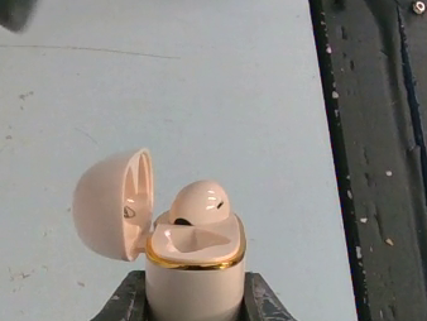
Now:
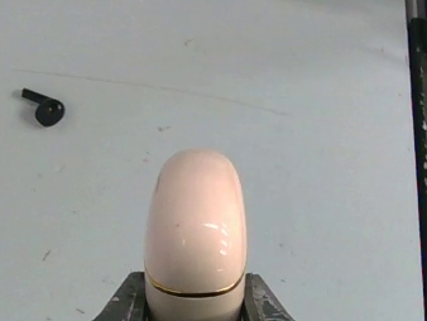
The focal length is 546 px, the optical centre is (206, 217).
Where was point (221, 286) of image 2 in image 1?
moved
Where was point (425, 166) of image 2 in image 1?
[333, 95]
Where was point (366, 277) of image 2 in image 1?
[282, 230]
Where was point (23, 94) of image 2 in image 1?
out of view
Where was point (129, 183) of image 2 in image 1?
out of view
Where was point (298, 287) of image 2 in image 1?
hidden
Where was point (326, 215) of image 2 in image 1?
[230, 168]
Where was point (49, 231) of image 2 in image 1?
out of view
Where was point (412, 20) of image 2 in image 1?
out of view
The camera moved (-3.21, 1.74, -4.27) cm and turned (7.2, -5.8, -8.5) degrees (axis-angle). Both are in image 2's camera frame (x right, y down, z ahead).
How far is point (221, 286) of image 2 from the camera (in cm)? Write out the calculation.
Match in image 1: it moved, so can't triangulate
Depth by eye ≈ 11.6 cm
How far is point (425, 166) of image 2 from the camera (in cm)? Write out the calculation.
Match in image 1: (333, 95)
Lens distortion: small
With the camera's turn undone = (333, 95) rotated by (-7.2, 5.8, 8.5) degrees = (402, 187)
Parallax in x = 402 - 425 = -23 px
Pixels from centre = 402 - 206 = 196 px
Depth = (focal length × move right - pixels from centre × move ahead) / parallax = (546 × (-3.21) - 196 × (-4.27)) / (-23) = (-1752.66 - (-836.92)) / (-23) = -915.74 / (-23) = 39.8 cm
